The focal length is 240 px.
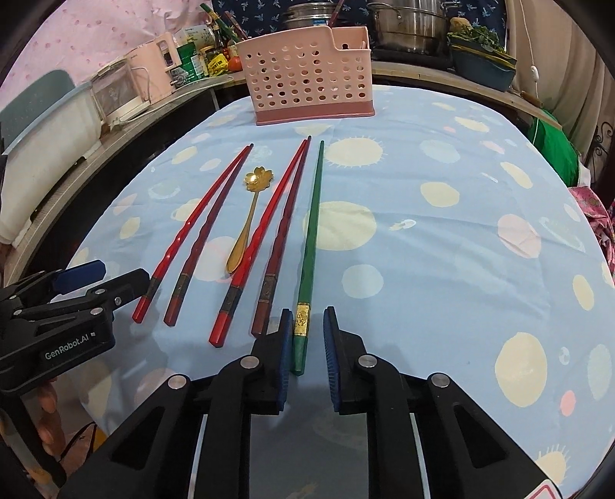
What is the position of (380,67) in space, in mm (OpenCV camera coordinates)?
(196, -523, 475)

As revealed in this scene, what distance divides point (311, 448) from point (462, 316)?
0.108 m

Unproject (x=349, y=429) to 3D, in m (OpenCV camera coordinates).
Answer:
(0.019, 0.082, 0.091)

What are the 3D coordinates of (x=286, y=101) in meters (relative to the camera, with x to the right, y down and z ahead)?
(-0.034, -0.235, 0.301)

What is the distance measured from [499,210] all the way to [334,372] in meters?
0.193

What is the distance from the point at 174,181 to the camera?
0.861ft

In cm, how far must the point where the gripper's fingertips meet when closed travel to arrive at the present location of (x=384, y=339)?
4.1

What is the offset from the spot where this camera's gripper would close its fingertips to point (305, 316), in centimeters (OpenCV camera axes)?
(-0.3, -0.4, 0.0)

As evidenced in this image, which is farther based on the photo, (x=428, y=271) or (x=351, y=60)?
(x=351, y=60)

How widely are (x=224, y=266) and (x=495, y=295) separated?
186mm

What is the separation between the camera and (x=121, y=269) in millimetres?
182

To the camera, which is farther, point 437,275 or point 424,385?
point 437,275

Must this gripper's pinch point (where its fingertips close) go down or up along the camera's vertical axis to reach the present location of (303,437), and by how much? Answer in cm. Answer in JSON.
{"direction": "down", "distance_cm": 5.0}

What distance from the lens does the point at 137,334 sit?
0.137m

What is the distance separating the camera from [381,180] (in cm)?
19.6

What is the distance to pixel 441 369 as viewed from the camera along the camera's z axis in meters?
0.100

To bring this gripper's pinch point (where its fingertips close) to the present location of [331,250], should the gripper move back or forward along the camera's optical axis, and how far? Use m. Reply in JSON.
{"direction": "forward", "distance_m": 0.029}

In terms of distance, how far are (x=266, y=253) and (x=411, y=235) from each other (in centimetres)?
10.2

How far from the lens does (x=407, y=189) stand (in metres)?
0.185

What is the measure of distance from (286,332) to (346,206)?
116mm

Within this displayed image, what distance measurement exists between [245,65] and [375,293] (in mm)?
350

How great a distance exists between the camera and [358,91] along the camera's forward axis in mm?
273

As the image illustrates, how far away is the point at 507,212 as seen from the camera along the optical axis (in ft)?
0.500

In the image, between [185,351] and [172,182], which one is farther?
[172,182]

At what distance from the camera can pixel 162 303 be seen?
0.151m

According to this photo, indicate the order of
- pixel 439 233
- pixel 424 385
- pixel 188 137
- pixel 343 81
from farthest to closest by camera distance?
pixel 188 137 → pixel 343 81 → pixel 439 233 → pixel 424 385

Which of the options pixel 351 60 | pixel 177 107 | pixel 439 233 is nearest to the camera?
pixel 439 233
